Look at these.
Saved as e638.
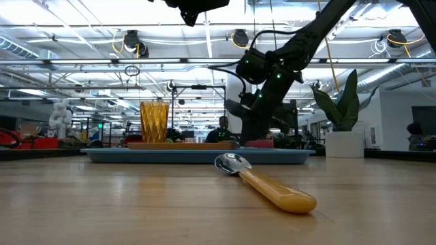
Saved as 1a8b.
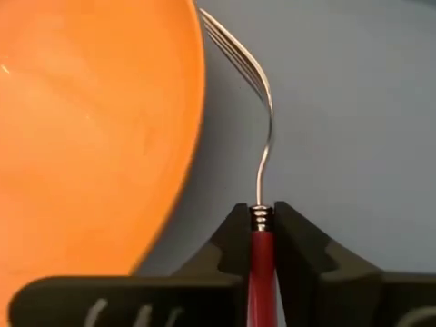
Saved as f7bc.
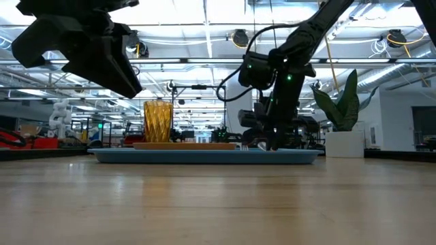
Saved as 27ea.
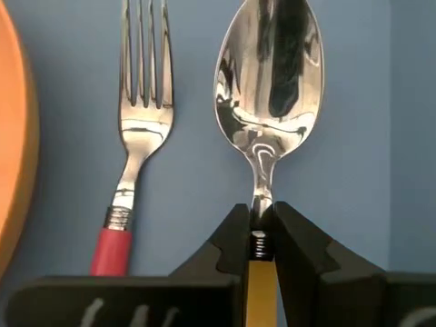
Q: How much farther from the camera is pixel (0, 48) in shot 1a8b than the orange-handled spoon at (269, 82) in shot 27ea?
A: 3 in
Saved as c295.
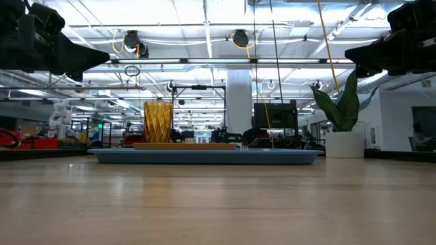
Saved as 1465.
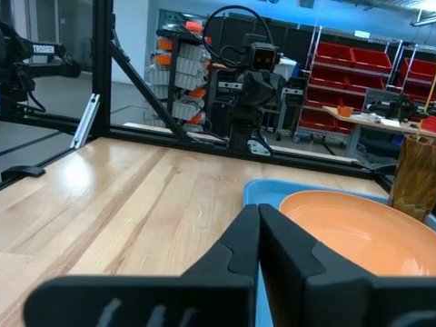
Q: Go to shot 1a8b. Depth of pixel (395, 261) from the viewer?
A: ~4 in
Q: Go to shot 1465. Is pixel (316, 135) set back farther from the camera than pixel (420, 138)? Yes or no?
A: yes
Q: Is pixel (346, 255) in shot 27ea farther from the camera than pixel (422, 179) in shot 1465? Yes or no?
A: no
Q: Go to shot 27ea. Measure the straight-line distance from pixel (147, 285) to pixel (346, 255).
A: ~2 in
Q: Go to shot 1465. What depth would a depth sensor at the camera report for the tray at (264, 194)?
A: ~22 in
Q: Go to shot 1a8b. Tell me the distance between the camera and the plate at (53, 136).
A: ~6 in
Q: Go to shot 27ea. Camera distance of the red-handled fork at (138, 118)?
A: ~5 in
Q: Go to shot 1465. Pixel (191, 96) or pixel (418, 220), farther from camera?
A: pixel (191, 96)
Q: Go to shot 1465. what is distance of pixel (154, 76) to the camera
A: ~108 in
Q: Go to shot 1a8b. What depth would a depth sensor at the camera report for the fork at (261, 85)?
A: ~6 in
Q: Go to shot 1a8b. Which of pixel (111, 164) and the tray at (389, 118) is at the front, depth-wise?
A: the tray at (389, 118)
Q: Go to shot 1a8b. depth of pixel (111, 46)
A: ~6 in
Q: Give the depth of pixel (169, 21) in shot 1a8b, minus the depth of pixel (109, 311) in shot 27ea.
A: 4 in
